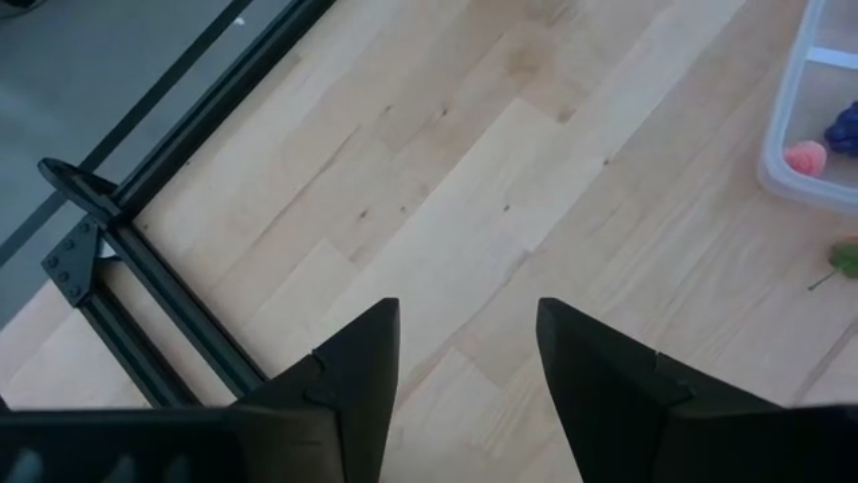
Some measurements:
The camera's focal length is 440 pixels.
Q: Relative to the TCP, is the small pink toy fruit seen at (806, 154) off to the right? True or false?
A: True.
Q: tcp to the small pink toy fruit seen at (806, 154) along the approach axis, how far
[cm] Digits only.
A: 19.1
